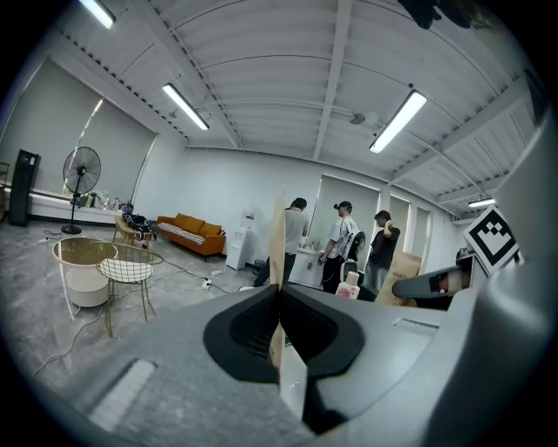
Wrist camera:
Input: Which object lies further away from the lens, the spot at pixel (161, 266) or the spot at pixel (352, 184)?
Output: the spot at pixel (352, 184)
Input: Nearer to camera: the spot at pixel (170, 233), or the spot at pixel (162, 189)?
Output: the spot at pixel (170, 233)
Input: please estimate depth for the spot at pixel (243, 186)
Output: about 3.09 metres
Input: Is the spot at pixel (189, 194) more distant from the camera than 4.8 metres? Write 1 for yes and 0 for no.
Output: 0
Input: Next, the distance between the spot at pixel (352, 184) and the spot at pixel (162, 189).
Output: about 5.17 metres
